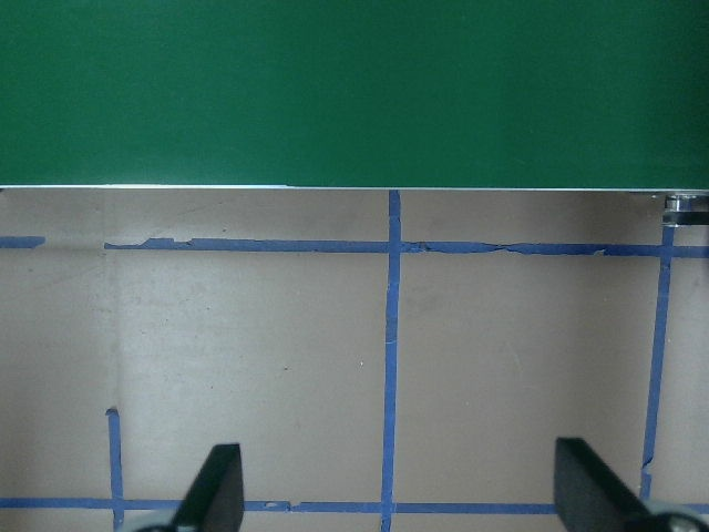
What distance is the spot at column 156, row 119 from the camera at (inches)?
About 14in
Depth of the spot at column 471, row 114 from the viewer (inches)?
About 14in
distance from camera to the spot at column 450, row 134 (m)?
About 0.36m
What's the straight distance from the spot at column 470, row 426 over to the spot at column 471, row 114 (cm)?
About 27cm
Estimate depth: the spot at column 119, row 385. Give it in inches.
About 18in
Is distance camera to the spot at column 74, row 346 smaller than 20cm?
No
